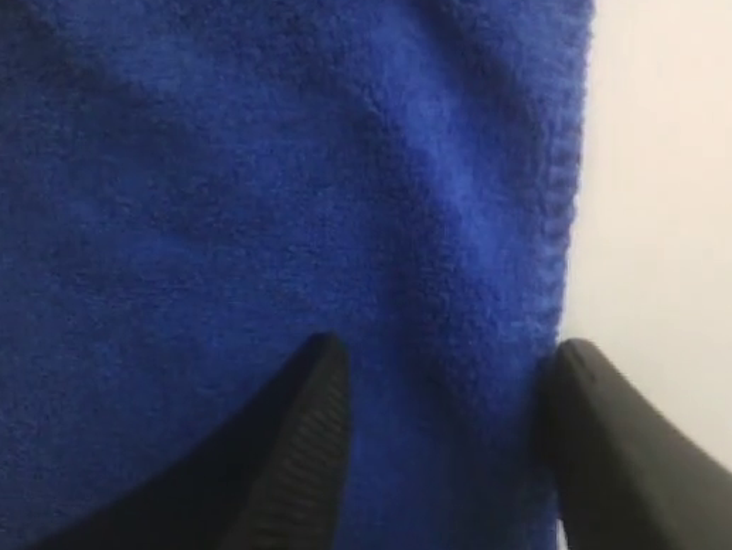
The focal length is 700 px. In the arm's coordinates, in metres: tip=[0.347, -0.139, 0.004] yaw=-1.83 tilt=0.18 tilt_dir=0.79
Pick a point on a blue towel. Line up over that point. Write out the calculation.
Blue towel: pixel (290, 115)
Spot straight below the gripper: (448, 393)
Error right in the picture ≈ -0.029 m
Error up in the picture ≈ 0.046 m
Picture right, in the arm's axes = (cos(yaw), sin(yaw)) = (cos(-1.83), sin(-1.83)) = (-0.256, -0.967)
Picture up, in the arm's axes = (-sin(yaw), cos(yaw)) = (0.967, -0.256)
Move = error right * picture right + error up * picture up = -0.029 * (-0.256, -0.967) + 0.046 * (0.967, -0.256) = (0.052, 0.016) m
Target = tip + move = (0.347, -0.139) + (0.052, 0.016) = (0.399, -0.123) m
Length of the move = sqrt(0.052^2 + 0.016^2) = 0.054 m
Lined up before the move (within 0.02 m)? 0.054 >= 0.02, so no
